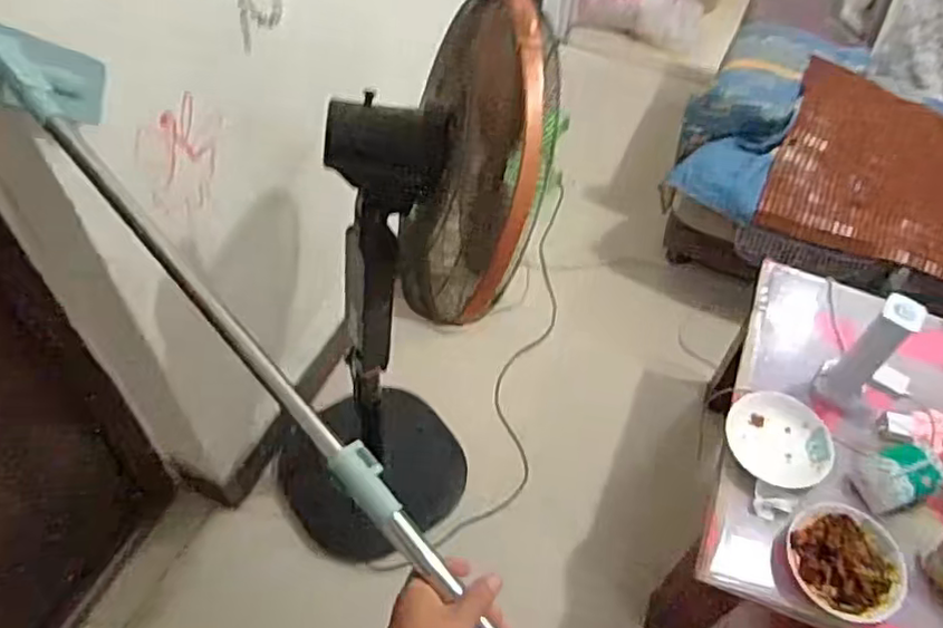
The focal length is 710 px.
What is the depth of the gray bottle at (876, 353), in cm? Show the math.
Edge pixels: (914, 300), (827, 398)
Real span ~ 25.2 cm
Span in pixels = sqrt((914 - 827)**2 + (398 - 300)**2) = 131 px
Distance = focal length * real span / span in pixels = 710 * 25.2 / 131 = 136.6 cm
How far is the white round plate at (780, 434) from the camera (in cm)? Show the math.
Edge pixels: (725, 439), (832, 439)
Real span ~ 21.0 cm
Span in pixels = 832 - 725 = 107 px
Distance = focal length * real span / span in pixels = 710 * 21.0 / 107 = 139.3 cm
